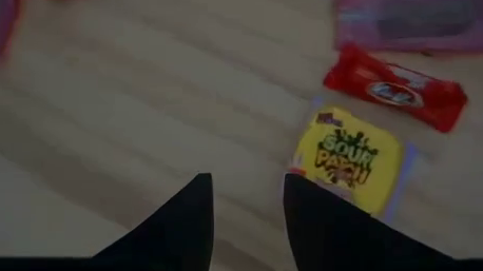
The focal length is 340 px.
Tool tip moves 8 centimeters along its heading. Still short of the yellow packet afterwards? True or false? true
